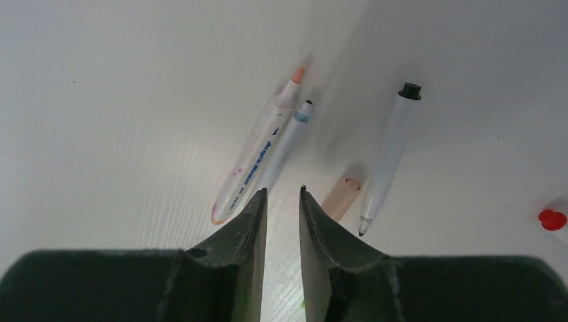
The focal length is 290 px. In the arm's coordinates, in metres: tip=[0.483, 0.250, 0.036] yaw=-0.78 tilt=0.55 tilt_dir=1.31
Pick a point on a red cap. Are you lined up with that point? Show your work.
Red cap: pixel (552, 218)
Going straight down, the gripper lands at: (293, 177)
Error right in the image: about 0.124 m
Error up in the image: about -0.001 m
Image right, in the arm's axes = (cos(yaw), sin(yaw)) = (cos(-0.78), sin(-0.78)) = (0.711, -0.703)
Image up, in the arm's axes = (-sin(yaw), cos(yaw)) = (0.703, 0.711)
Move = error right * image right + error up * image up = 0.124 * (0.711, -0.703) + (-0.001) * (0.703, 0.711) = (0.087, -0.088) m
Target = tip + move = (0.483, 0.250) + (0.087, -0.088) = (0.570, 0.162) m
Length of the move = sqrt(0.087^2 + (-0.088)^2) = 0.124 m
Lined up (within 0.02 m)? 0.124 >= 0.02, so no
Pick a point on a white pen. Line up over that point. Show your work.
White pen: pixel (407, 103)
Going straight down, the gripper lands at: (293, 177)
Error right in the image: about 0.054 m
Error up in the image: about 0.046 m
Image right, in the arm's axes = (cos(yaw), sin(yaw)) = (cos(-0.78), sin(-0.78)) = (0.711, -0.703)
Image up, in the arm's axes = (-sin(yaw), cos(yaw)) = (0.703, 0.711)
Move = error right * image right + error up * image up = 0.054 * (0.711, -0.703) + 0.046 * (0.703, 0.711) = (0.071, -0.005) m
Target = tip + move = (0.483, 0.250) + (0.071, -0.005) = (0.554, 0.245) m
Length of the move = sqrt(0.071^2 + (-0.005)^2) = 0.071 m
Lined up already (within 0.02 m)? 0.071 >= 0.02, so no
